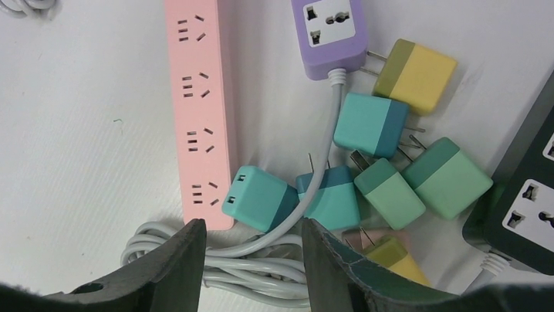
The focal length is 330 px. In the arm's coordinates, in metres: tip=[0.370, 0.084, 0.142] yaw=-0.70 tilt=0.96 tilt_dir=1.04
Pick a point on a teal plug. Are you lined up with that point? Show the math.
Teal plug: at (261, 202)
Spot straight below the gripper: (284, 217)
Gap right in the picture: about -0.017 m
Gap up in the picture: about 0.011 m
Picture right, in the arm's axes = (cos(yaw), sin(yaw)) = (cos(-0.70), sin(-0.70)) = (0.765, -0.644)
Picture up, in the arm's axes = (-sin(yaw), cos(yaw)) = (0.644, 0.765)
Move = gap right * picture right + gap up * picture up = -0.017 * (0.765, -0.644) + 0.011 * (0.644, 0.765) = (-0.006, 0.019) m
New position = tip + move = (0.370, 0.084) + (-0.006, 0.019) = (0.364, 0.103) m
Length of the move = sqrt((-0.006)^2 + 0.019^2) = 0.01992 m
Lined up (within 0.02 m)? 0.01992 < 0.02, so yes
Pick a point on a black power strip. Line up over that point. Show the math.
Black power strip: at (524, 224)
Spot straight below the gripper: (284, 217)
Gap right in the picture: about 0.147 m
Gap up in the picture: about -0.003 m
Picture right, in the arm's axes = (cos(yaw), sin(yaw)) = (cos(-0.70), sin(-0.70)) = (0.765, -0.644)
Picture up, in the arm's axes = (-sin(yaw), cos(yaw)) = (0.644, 0.765)
Move = gap right * picture right + gap up * picture up = 0.147 * (0.765, -0.644) + (-0.003) * (0.644, 0.765) = (0.111, -0.097) m
New position = tip + move = (0.370, 0.084) + (0.111, -0.097) = (0.481, -0.013) m
Length of the move = sqrt(0.111^2 + (-0.097)^2) = 0.147 m
Lined up before moving (within 0.02 m)? 0.147 >= 0.02, so no
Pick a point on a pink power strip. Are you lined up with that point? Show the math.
Pink power strip: at (204, 120)
Spot straight below the gripper: (284, 217)
Gap right in the picture: about -0.062 m
Gap up in the picture: about 0.073 m
Picture right, in the arm's axes = (cos(yaw), sin(yaw)) = (cos(-0.70), sin(-0.70)) = (0.765, -0.644)
Picture up, in the arm's axes = (-sin(yaw), cos(yaw)) = (0.644, 0.765)
Move = gap right * picture right + gap up * picture up = -0.062 * (0.765, -0.644) + 0.073 * (0.644, 0.765) = (0.000, 0.096) m
New position = tip + move = (0.370, 0.084) + (0.000, 0.096) = (0.370, 0.180) m
Length of the move = sqrt(0.000^2 + 0.096^2) = 0.096 m
Lined up (within 0.02 m)? 0.096 >= 0.02, so no
